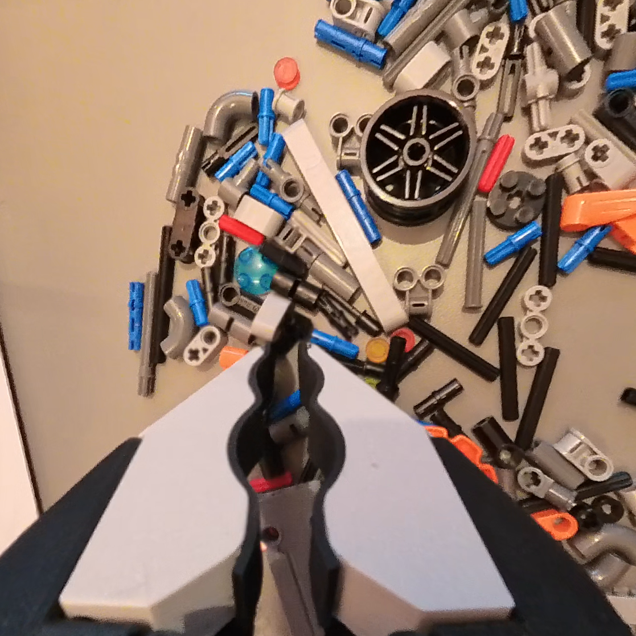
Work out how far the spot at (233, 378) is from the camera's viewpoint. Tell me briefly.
The camera is 11.2 cm from the spot at (233, 378).
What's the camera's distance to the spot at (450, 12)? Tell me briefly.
Roughly 15.2 cm from the viewpoint.
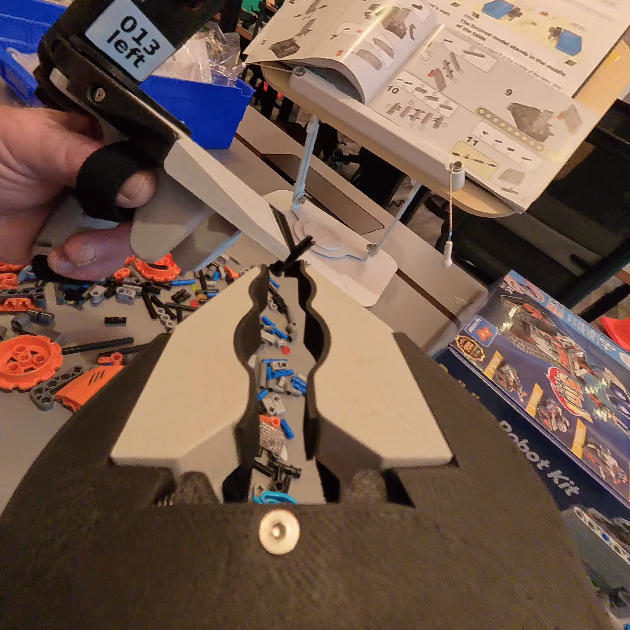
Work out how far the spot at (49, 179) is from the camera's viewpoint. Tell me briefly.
The camera is 14.7 cm from the spot at (49, 179).
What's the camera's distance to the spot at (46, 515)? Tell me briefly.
Roughly 5.2 cm from the viewpoint.
